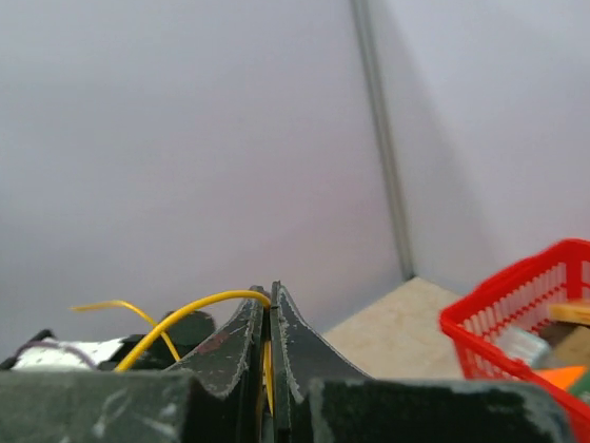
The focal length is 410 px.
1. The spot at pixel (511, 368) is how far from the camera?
52.3 centimeters.
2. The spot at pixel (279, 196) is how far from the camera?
96.8 centimeters.
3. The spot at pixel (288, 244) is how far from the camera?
100.8 centimeters.
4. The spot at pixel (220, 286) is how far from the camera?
94.5 centimeters.
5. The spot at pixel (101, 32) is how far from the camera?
72.4 centimeters.
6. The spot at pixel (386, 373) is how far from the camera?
87.3 centimeters.
